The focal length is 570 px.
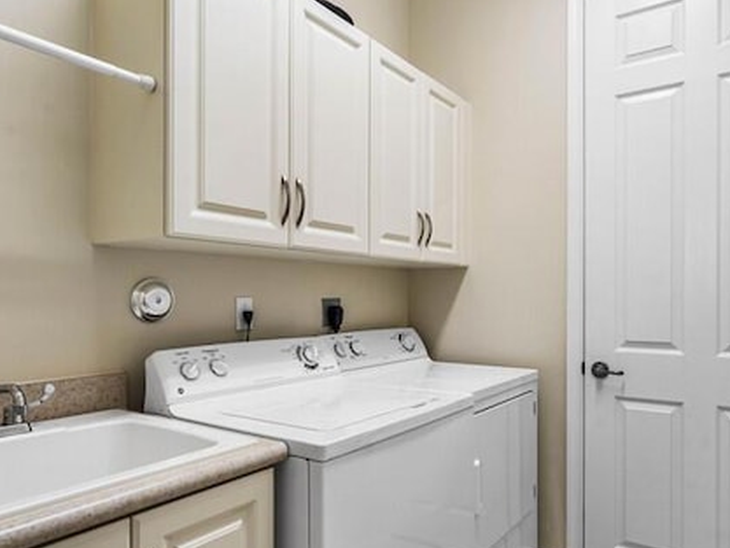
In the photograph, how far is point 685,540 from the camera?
2.03 m

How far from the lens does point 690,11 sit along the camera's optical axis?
2095 mm

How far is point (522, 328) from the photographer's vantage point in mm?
2447

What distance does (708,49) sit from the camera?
2048 mm

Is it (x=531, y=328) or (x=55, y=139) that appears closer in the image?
(x=55, y=139)

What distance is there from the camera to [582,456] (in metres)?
2.27

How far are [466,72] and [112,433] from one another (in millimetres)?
2117

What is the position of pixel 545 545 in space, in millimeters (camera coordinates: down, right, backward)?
(1155, 769, -2351)

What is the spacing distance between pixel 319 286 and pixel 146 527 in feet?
4.53

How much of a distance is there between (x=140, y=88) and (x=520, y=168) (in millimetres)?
1602

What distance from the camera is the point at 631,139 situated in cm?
220

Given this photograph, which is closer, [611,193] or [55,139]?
[55,139]

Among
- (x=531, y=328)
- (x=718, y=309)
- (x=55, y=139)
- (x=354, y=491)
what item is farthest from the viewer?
(x=531, y=328)

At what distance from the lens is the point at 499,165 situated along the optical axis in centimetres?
254

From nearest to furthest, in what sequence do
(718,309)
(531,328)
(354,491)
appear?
(354,491), (718,309), (531,328)

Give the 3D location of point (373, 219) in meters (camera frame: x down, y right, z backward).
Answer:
(-0.19, 0.03, -2.04)

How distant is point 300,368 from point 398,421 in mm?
649

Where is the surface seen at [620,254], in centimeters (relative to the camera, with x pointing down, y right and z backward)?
(-7, 100, -220)

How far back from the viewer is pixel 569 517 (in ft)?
7.46

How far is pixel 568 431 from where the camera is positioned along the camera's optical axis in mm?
2291

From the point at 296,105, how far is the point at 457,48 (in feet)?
4.24

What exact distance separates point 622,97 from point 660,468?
4.73 feet

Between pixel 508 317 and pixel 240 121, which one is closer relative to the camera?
pixel 240 121
